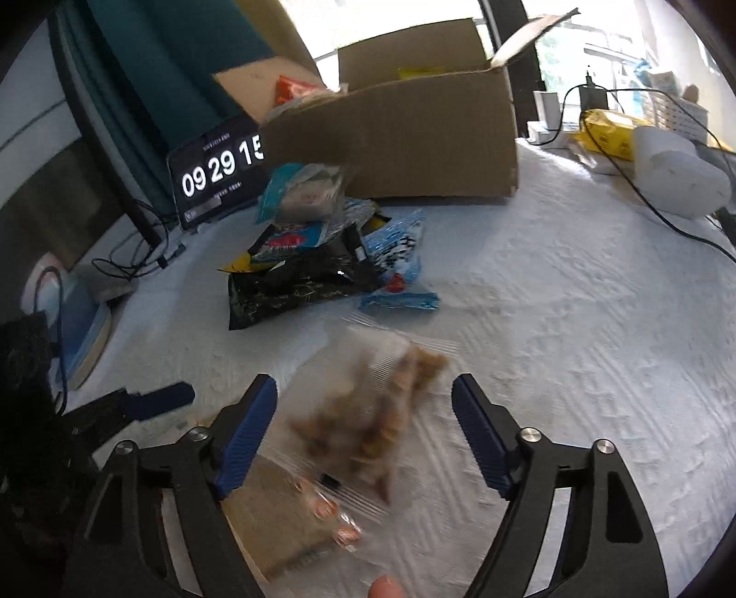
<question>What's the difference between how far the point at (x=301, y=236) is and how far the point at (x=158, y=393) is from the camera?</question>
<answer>Roughly 2.7 inches.</answer>
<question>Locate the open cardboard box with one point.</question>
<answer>(x=414, y=137)</answer>
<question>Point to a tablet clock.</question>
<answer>(x=216, y=169)</answer>
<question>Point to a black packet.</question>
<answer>(x=295, y=289)</answer>
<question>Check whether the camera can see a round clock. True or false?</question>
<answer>False.</answer>
